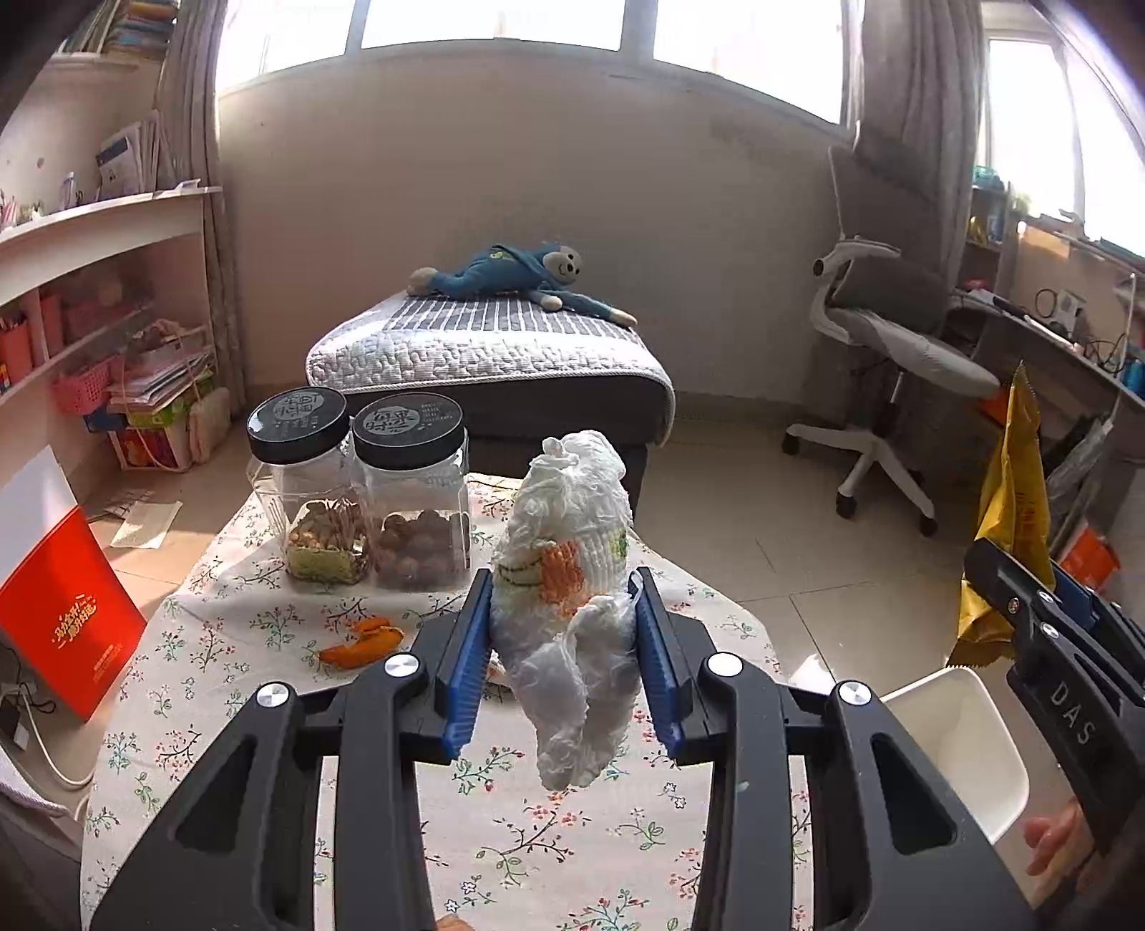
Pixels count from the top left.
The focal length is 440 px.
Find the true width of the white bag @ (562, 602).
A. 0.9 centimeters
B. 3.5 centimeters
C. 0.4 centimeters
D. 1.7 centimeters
B

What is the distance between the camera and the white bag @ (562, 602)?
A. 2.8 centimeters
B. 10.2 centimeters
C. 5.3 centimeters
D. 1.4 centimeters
B

